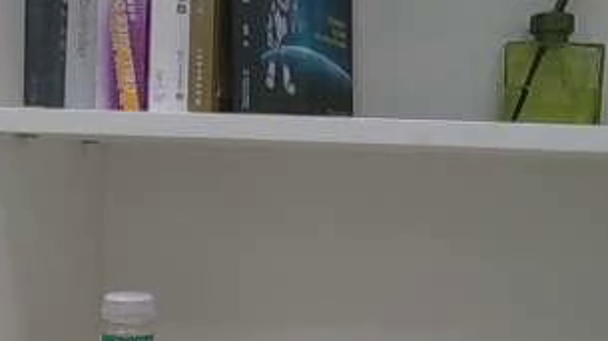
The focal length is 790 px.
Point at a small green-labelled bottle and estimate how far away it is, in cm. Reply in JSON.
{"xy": [551, 78], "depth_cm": 73.0}
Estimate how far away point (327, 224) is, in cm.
79.9
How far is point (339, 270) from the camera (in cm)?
80.0
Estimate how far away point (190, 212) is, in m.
0.815
